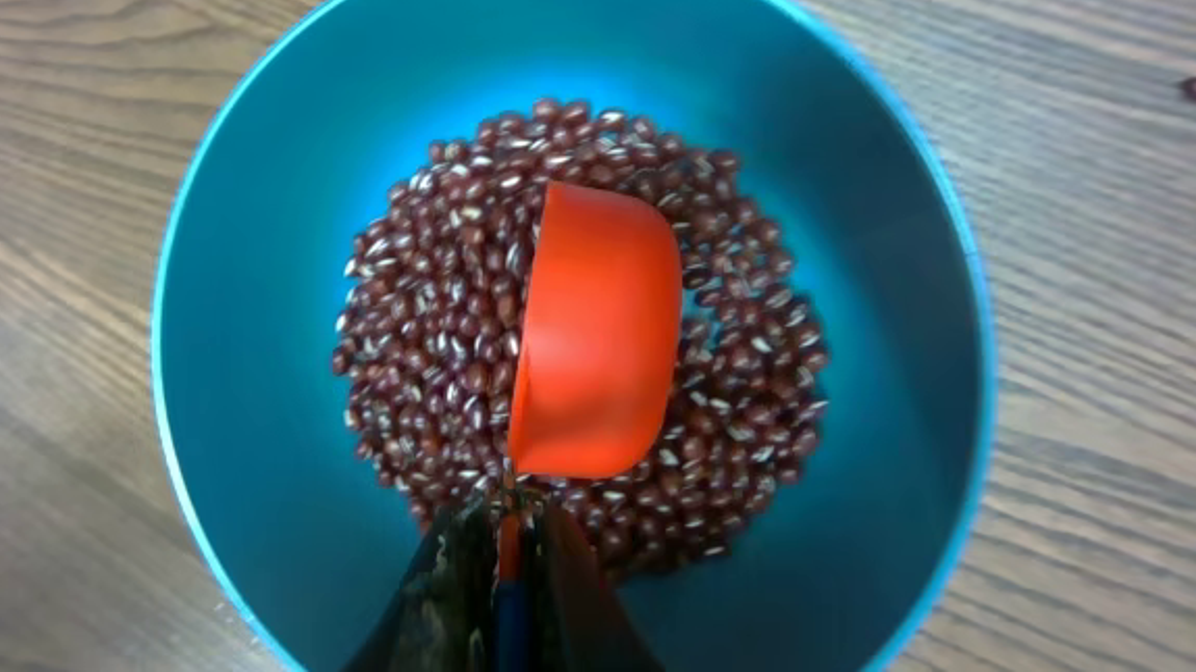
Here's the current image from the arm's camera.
[INFO] est. length of the orange scoop at [604, 283]: 5.6 centimeters
[INFO] the orange scoop at [604, 283] distance from viewpoint: 12.2 centimeters
[INFO] depth of the bowl at [512, 17]: 15.2 centimeters
